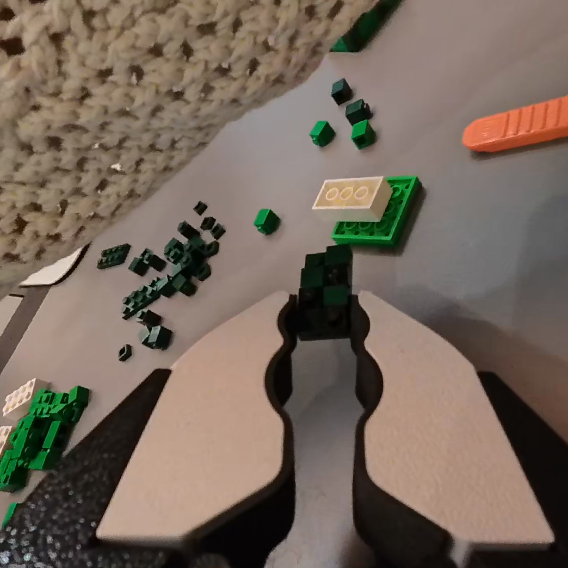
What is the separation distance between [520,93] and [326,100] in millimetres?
121

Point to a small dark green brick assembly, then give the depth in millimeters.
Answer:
(324, 292), 138 millimeters

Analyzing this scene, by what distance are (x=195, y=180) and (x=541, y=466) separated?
0.986 feet

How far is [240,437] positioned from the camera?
77 mm

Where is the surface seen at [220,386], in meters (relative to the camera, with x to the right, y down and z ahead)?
(-0.013, 0.022, 0.089)

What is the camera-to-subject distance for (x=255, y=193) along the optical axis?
10.70 inches

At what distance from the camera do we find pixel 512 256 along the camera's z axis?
0.147 meters

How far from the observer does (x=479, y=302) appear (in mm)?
146

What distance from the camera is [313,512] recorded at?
0.473 feet

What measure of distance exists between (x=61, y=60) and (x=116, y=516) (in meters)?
0.080

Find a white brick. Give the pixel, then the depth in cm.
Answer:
(354, 195), 19.0 cm

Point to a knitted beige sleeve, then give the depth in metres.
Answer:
(24, 32), 0.090 metres

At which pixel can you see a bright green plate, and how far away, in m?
(391, 224), 0.183 m

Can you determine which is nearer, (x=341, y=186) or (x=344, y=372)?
(x=344, y=372)

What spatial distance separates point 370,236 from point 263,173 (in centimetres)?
11.4

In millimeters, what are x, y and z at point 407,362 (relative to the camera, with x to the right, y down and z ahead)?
(28, 18, 94)

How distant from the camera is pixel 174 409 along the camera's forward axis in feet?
0.276

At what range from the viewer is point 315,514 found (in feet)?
0.471

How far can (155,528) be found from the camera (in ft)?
0.204
